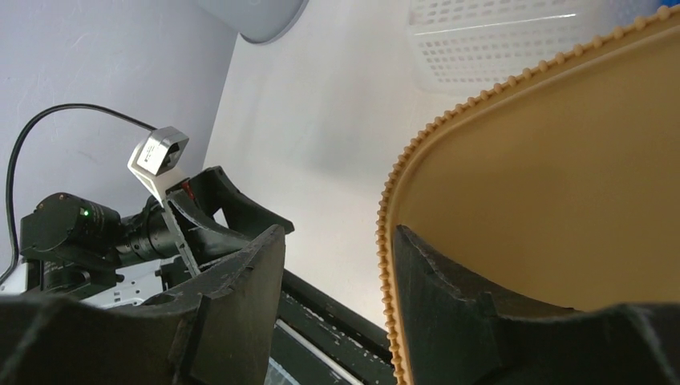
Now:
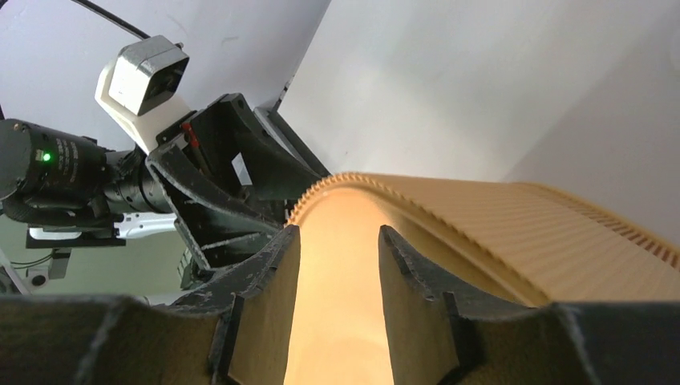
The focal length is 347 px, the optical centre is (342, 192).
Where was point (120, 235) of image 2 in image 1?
hidden
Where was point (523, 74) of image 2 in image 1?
[349, 121]
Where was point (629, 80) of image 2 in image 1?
[404, 105]
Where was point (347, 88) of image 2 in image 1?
[242, 171]
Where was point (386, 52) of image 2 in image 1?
[263, 136]
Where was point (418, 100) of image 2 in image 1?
[291, 161]
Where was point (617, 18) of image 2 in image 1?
[386, 73]
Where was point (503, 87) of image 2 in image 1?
[340, 133]
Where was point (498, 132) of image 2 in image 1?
[346, 163]
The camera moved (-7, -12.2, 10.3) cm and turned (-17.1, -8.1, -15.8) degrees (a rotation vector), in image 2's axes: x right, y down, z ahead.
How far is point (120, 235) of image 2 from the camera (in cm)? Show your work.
Same point in image 1: hidden, so can't triangulate
Depth ≈ 52.2 cm
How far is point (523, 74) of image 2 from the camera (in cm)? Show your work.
Same point in image 1: (349, 121)
Lens distortion: small
Without the rotation = (349, 121) rotated by (17.1, 8.1, 15.8) degrees = (439, 14)
Disparity in x = 439 - 523 = -84 px
Pixels from centre = 439 - 342 = 97 px
Depth = (focal length * move right - pixels from centre * move ahead) / disparity = (347 * (-7) - 97 * 10.3) / (-84) = (-2429 - 999.1) / (-84) = -3428.1 / (-84) = 40.8 cm
